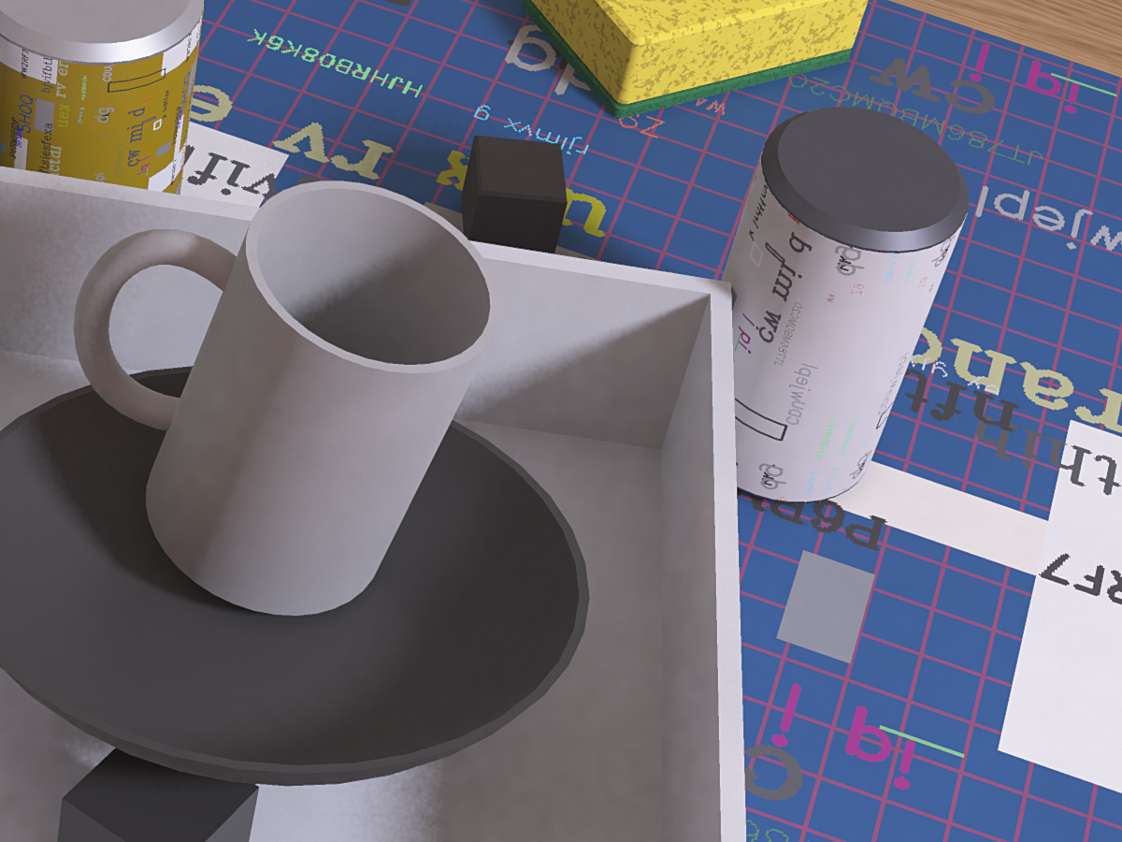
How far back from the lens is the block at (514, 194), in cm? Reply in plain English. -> It's roughly 97.2cm from the lens.
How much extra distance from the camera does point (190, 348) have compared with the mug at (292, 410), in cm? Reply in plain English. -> By about 15.8cm.
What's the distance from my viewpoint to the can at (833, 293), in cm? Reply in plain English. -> The depth is 86.5cm.
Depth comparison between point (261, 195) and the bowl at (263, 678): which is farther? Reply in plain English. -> I'd go with point (261, 195).
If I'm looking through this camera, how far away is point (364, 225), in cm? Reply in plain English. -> It's about 79.5cm away.
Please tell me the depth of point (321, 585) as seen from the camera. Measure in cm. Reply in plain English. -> Its depth is about 80.3cm.
